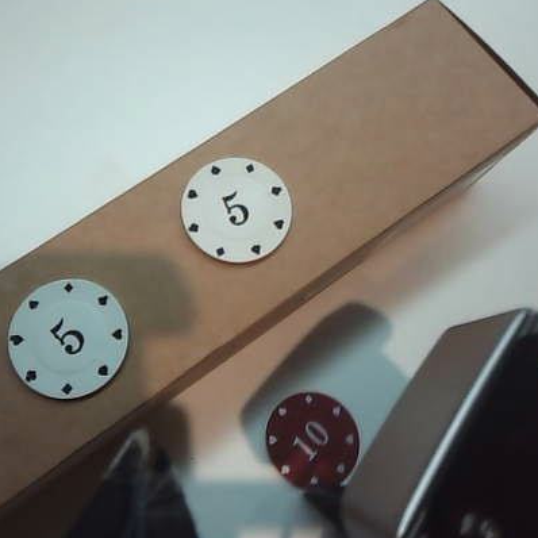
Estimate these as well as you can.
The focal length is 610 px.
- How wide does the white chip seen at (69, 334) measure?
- The white chip seen at (69, 334): about 4 cm.
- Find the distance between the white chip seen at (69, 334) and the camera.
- Maybe 20 cm.
